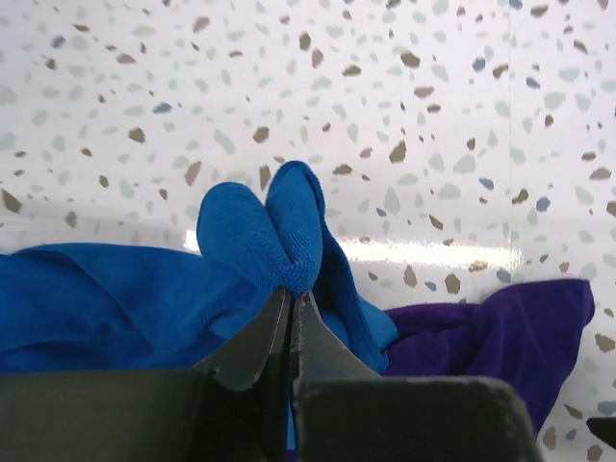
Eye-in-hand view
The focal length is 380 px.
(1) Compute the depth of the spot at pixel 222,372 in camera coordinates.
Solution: The depth is 7 centimetres.
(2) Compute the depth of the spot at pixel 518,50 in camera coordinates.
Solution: The depth is 39 centimetres.
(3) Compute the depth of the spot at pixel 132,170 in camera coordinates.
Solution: The depth is 38 centimetres.
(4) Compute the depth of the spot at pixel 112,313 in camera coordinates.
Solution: The depth is 31 centimetres.
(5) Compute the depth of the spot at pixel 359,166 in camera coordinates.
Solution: The depth is 38 centimetres.
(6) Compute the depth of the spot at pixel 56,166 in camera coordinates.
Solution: The depth is 39 centimetres.
